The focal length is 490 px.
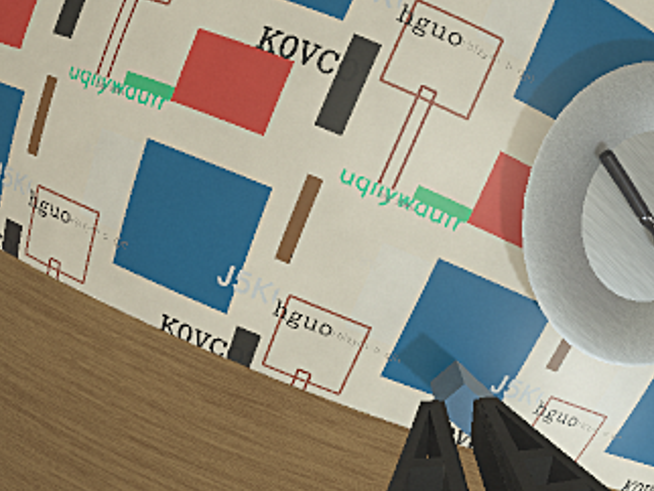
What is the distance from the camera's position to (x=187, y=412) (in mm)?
1058

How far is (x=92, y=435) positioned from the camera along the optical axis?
110.9cm

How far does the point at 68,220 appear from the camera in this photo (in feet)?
0.958

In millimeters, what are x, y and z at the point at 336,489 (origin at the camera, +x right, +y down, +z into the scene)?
(15, 589, 1076)

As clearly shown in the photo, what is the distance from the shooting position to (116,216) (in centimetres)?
28.8

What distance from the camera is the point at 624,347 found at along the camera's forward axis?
26.5 cm

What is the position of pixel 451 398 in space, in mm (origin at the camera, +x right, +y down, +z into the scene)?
(71, 88, 264)

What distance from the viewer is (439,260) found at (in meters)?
0.277

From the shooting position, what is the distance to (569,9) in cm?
23.5

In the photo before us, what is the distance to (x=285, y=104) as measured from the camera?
0.866 feet

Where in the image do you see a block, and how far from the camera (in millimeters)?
(460, 394), 263 millimeters
